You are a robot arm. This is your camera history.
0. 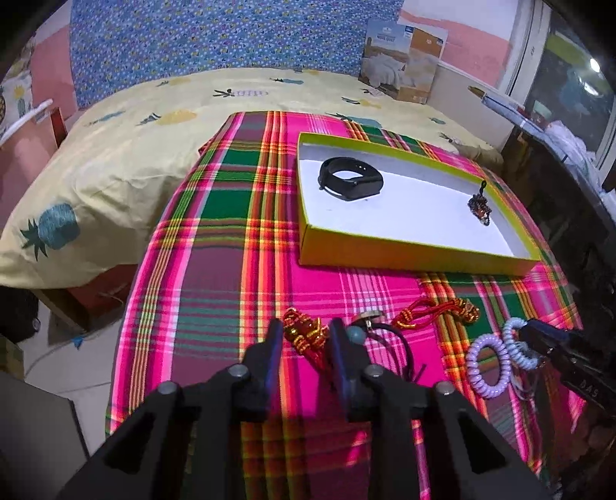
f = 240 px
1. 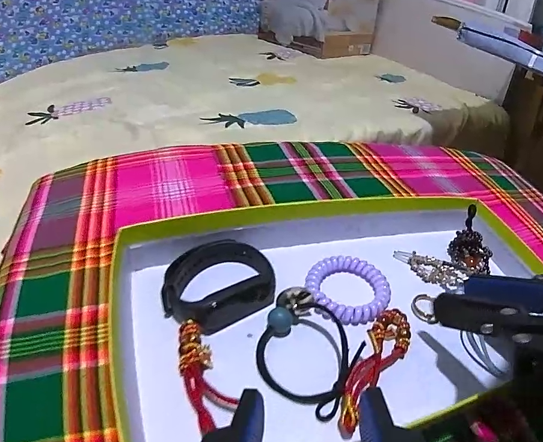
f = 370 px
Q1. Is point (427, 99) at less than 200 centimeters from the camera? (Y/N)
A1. Y

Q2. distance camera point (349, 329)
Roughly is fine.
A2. 20 centimeters

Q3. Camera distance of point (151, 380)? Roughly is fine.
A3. 16 centimeters

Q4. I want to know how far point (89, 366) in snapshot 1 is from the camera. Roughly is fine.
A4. 16 centimeters

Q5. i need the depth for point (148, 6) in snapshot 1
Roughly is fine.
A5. 115 centimeters

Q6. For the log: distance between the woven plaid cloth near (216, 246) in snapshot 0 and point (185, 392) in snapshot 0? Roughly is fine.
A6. 11 centimeters

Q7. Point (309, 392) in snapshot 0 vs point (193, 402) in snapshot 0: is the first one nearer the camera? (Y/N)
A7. N

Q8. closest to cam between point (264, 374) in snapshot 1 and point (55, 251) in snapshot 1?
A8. Point (264, 374) in snapshot 1

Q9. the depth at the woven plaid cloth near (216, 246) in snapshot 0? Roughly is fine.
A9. 15 centimeters

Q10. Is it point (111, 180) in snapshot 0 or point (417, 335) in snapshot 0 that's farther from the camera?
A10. Point (111, 180) in snapshot 0

